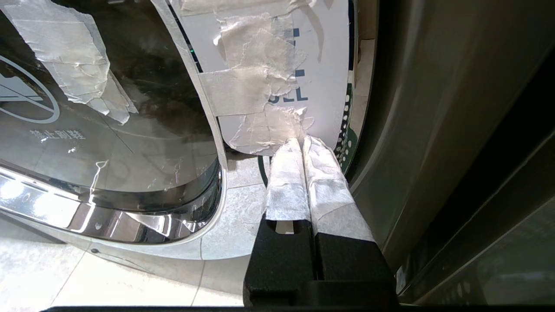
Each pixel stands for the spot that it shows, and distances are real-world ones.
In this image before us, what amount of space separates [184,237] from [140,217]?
0.248 ft

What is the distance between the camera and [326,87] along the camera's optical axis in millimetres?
138

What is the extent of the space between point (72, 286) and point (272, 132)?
0.810m

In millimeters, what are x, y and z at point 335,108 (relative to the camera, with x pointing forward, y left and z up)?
(147, -30, 24)

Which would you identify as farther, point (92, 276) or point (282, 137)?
point (92, 276)

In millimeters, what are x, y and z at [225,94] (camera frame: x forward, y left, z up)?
(139, 26, 30)

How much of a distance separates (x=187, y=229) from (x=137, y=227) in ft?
0.285

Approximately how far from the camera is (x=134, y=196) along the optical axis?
32.5 centimetres

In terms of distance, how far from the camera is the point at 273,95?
143 millimetres

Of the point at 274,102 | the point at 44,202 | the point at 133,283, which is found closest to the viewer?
the point at 274,102

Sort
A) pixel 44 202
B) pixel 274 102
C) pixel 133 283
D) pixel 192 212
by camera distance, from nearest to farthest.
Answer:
pixel 274 102 < pixel 192 212 < pixel 44 202 < pixel 133 283

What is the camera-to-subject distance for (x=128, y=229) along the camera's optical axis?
1.105 feet

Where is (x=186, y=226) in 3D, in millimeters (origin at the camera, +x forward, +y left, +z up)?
(293, 96, -76)

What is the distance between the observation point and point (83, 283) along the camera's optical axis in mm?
690

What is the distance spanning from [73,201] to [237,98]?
32.1 cm

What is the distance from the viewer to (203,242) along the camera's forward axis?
0.950ft

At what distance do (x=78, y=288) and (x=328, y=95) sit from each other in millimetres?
835

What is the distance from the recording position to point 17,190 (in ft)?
1.089

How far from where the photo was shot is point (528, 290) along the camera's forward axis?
0.223m

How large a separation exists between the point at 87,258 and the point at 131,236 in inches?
21.58

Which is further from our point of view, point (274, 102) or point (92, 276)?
point (92, 276)

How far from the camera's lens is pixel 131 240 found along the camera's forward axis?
0.333 meters

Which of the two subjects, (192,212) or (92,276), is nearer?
(192,212)
